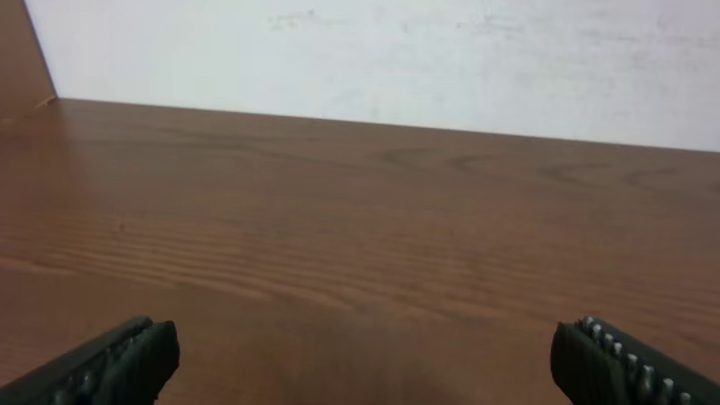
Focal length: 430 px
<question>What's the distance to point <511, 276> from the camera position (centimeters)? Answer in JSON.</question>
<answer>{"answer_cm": 36.2}</answer>
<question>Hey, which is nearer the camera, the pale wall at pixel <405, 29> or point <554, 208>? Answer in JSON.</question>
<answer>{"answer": "point <554, 208>"}</answer>
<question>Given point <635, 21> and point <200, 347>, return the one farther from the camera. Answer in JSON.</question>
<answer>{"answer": "point <635, 21>"}</answer>
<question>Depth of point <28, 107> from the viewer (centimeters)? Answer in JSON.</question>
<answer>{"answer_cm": 63.1}</answer>
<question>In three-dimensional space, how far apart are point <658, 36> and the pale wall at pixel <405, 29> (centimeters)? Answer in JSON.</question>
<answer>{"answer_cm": 31.1}</answer>
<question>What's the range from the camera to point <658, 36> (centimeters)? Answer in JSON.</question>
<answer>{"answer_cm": 51.2}</answer>
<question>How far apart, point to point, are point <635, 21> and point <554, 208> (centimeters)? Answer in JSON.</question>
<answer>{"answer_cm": 26.7}</answer>
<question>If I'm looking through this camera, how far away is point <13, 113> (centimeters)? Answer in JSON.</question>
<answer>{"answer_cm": 61.1}</answer>
